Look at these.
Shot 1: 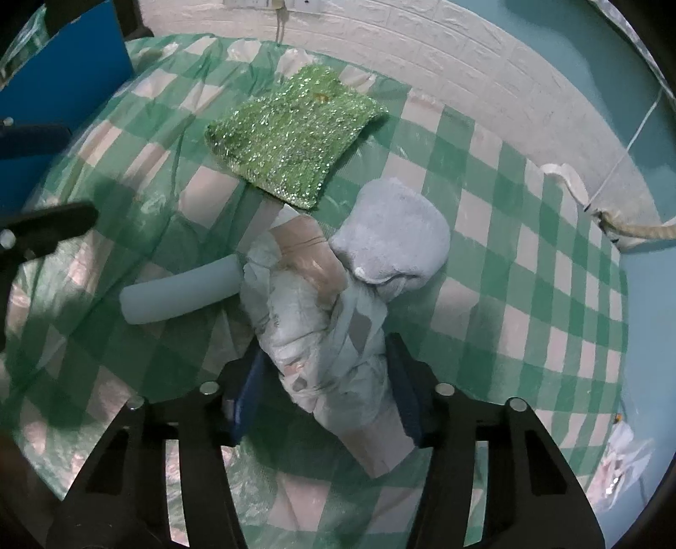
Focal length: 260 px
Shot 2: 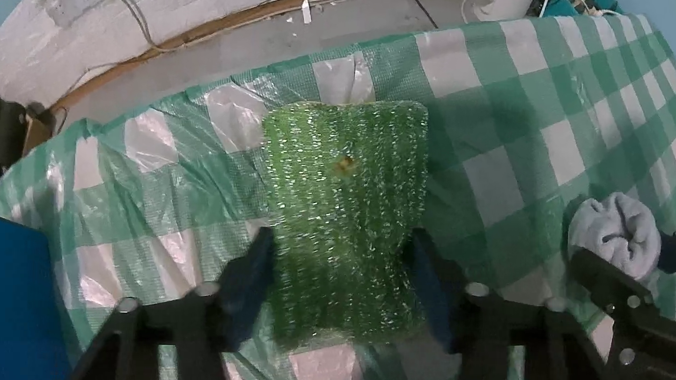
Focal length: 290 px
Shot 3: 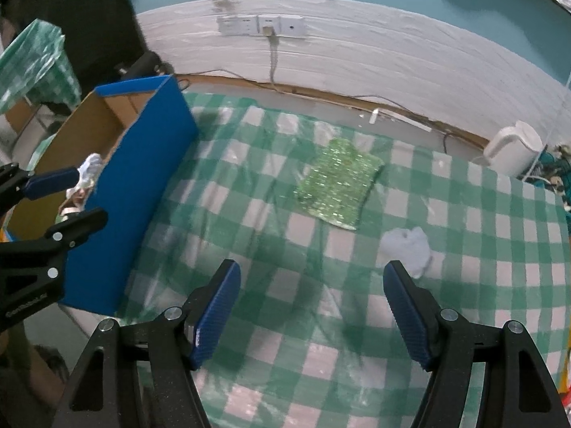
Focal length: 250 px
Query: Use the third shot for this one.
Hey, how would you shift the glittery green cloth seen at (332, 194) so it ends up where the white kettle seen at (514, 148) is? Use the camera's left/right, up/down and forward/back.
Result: 58 cm right; 15 cm up; 26 cm forward
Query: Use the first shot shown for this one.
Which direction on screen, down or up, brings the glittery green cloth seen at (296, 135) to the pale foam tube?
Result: down
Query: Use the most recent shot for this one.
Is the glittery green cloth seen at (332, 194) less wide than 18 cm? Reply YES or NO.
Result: YES
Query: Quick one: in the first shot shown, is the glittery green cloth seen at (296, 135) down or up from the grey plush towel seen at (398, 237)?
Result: up
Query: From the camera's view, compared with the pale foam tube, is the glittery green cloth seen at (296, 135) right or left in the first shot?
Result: right
